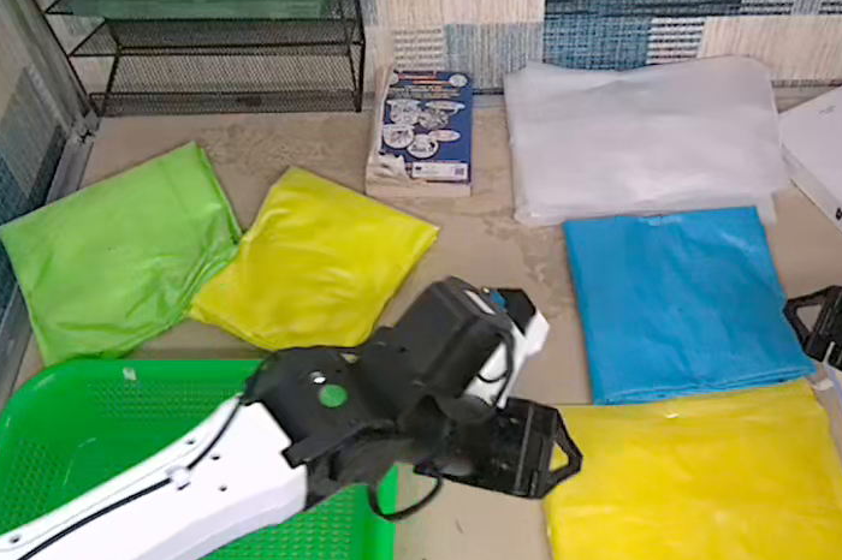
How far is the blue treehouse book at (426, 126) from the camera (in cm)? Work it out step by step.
Real size ≈ 12.3 cm
Endpoints: (378, 126), (474, 126)
Apparent size = 474 − 378 = 96 px
Focal length ≈ 910 px
Distance = focal length × real size / apparent size = 910 × 12.3 / 96 = 116.6 cm
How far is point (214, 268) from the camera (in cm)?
100.3
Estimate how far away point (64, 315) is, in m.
1.006
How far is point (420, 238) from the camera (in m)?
1.064
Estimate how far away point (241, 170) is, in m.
1.157
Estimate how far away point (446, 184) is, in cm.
110.5
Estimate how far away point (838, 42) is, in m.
1.213
